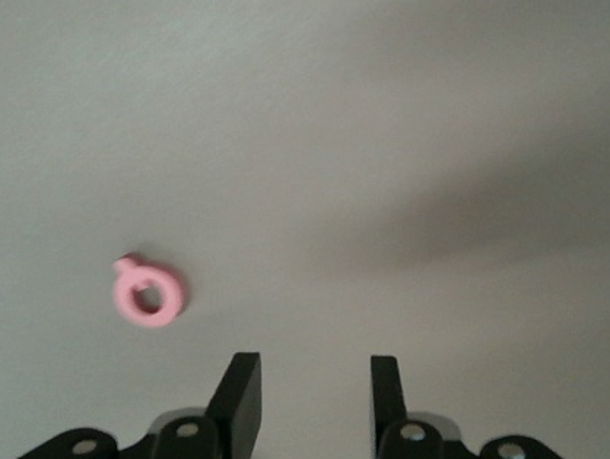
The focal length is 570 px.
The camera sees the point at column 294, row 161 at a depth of 254 mm.
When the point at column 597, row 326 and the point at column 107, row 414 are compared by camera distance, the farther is the point at column 107, row 414.
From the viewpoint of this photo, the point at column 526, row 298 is 258 mm away.
